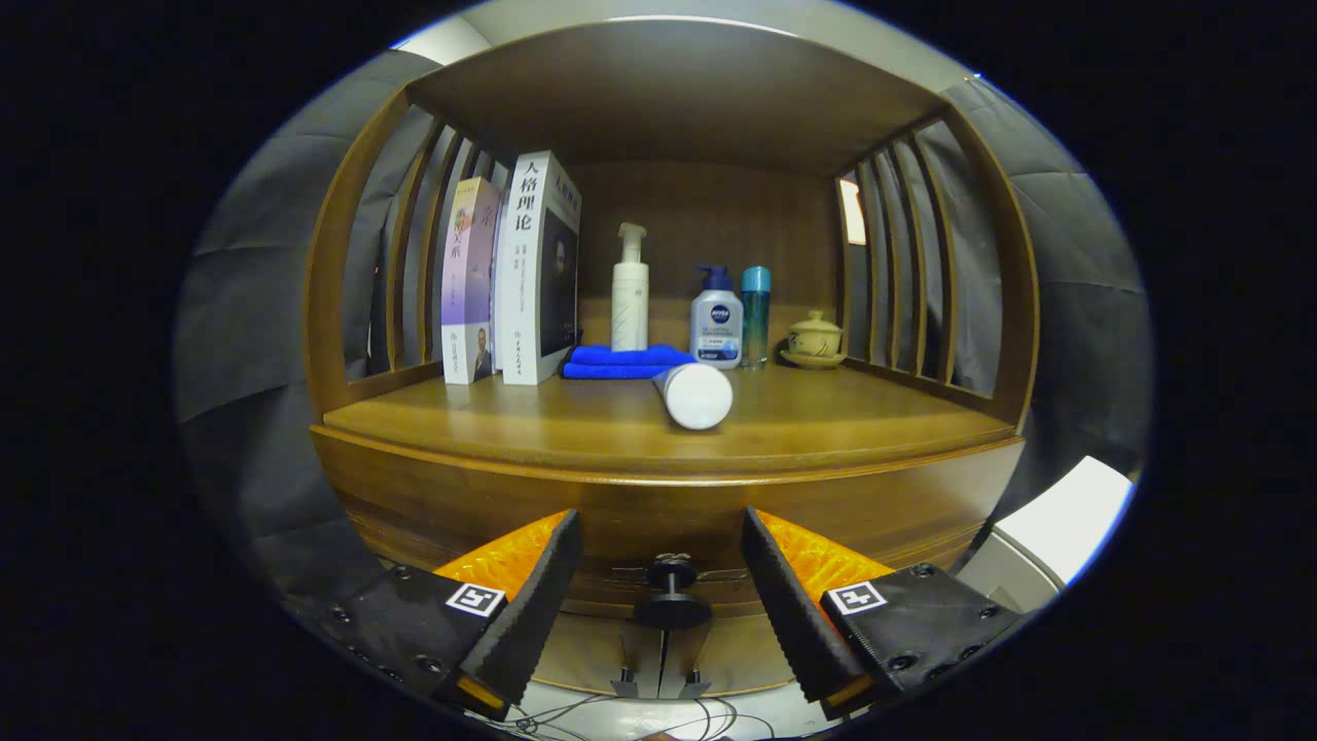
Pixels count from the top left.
Operator: the white tube at <692, 384> how wide
(Unit: centimeters) Leave out the unit.
Robot: 3.7
Operator: Report the depth value at the white tube at <692, 384>. (Unit: centimeters) Leave out the unit.
Robot: 18.2
Operator: How far away does the white pump bottle at <629, 271> sit from the point where this was shot in centimeters? Leave out the unit.
Robot: 36.3
